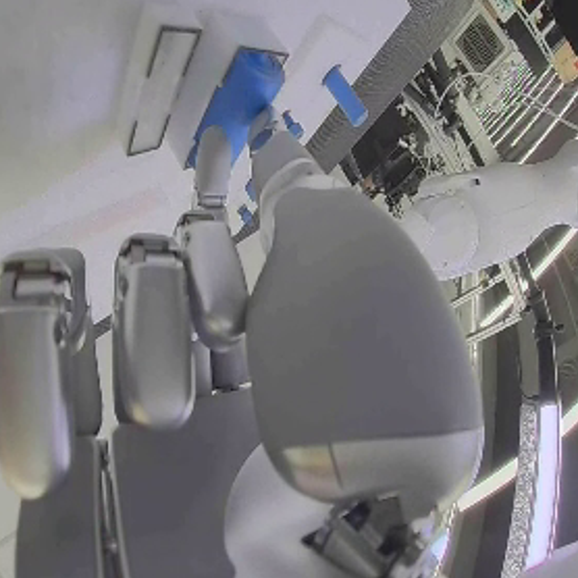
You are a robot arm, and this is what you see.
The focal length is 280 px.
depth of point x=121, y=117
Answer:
10 cm
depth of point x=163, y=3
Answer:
7 cm
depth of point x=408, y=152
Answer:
155 cm
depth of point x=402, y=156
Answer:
158 cm
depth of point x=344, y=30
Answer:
17 cm
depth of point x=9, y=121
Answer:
6 cm
